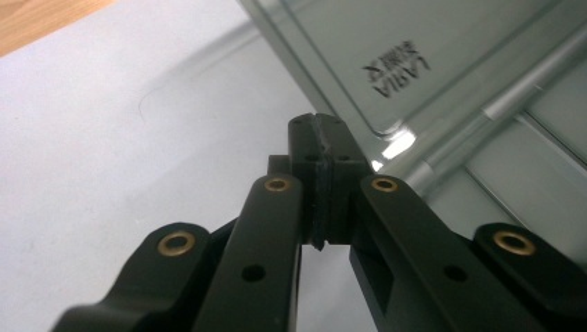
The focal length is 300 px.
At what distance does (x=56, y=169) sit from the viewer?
0.138m

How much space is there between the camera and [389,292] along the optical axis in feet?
0.237

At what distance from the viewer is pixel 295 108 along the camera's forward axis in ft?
0.501

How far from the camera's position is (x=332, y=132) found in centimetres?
10.9

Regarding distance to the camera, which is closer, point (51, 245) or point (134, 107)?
point (51, 245)

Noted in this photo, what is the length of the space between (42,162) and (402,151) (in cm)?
16.7

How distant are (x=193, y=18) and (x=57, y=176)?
10.8 cm

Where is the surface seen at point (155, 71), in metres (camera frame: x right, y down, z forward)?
(-0.073, -0.050, 0.158)

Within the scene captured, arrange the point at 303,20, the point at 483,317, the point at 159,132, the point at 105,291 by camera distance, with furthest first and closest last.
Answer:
the point at 303,20 > the point at 159,132 > the point at 105,291 > the point at 483,317

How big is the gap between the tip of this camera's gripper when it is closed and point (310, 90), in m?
0.059

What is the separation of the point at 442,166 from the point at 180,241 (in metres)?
0.119

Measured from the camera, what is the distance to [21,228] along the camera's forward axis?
5.09 inches

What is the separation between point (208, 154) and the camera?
0.143 metres

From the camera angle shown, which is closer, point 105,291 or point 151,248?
point 151,248

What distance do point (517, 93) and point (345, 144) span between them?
0.115 meters

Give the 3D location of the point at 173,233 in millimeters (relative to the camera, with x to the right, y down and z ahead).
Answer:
(-27, 15, 68)

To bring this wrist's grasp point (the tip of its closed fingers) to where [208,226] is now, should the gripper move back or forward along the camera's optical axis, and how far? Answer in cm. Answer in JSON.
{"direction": "forward", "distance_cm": 2.4}

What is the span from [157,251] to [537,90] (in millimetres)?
191

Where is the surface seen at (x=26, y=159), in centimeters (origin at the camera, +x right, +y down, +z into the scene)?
(-12.5, -0.3, 13.9)

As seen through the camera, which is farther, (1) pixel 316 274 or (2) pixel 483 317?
(1) pixel 316 274

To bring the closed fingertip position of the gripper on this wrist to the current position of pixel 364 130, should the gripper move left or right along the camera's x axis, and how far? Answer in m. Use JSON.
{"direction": "right", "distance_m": 0.029}

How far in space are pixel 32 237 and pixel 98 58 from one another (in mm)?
94

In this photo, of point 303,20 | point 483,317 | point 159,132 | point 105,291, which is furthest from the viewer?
point 303,20

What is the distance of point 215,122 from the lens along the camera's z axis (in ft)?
0.489

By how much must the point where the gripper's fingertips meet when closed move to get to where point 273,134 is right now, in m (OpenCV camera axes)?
(-0.015, -0.011, 0.040)

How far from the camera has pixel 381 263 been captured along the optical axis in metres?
0.077

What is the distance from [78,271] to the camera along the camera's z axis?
0.124 metres
